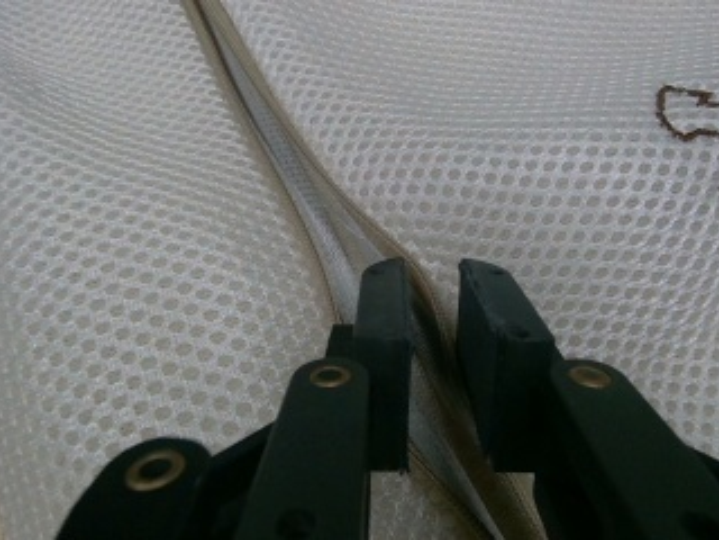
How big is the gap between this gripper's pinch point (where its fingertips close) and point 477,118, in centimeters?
5.1

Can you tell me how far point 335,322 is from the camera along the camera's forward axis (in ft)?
0.31

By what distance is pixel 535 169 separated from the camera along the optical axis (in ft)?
0.37

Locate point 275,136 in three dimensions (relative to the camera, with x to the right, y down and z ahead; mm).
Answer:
(-21, -34, 124)

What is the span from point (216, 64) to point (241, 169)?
5.1 centimetres

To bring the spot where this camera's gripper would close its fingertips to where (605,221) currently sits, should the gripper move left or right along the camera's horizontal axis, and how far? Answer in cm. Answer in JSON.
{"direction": "right", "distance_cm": 3.9}

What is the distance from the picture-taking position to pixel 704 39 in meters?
0.13

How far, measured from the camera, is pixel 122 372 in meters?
0.10

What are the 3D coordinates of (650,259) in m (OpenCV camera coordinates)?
(0.065, -0.002, 0.104)

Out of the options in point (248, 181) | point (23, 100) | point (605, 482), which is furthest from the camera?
point (23, 100)

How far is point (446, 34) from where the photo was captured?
0.14m

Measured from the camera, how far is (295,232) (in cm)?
10.2

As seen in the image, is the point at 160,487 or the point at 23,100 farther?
the point at 23,100

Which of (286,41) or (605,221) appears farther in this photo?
(286,41)

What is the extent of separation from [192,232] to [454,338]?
5.7 centimetres

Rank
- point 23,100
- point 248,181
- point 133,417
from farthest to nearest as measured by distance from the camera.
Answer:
point 23,100 → point 248,181 → point 133,417

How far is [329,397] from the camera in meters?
0.06

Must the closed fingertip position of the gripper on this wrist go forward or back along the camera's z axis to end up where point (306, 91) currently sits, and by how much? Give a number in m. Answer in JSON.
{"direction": "forward", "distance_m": 0.022}

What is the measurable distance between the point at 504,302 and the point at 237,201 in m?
0.06

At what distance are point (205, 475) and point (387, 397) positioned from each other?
27 millimetres

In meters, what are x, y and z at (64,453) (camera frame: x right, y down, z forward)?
(-0.051, 0.032, 0.088)

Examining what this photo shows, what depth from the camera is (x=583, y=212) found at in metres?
0.11

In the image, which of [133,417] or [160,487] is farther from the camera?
[133,417]

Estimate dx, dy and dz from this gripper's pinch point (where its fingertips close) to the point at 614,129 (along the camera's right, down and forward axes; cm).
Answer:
(4.5, -4.2, 0.0)

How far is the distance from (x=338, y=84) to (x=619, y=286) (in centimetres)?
8.9

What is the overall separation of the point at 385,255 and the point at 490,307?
3.0 centimetres

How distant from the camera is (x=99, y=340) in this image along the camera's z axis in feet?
0.36
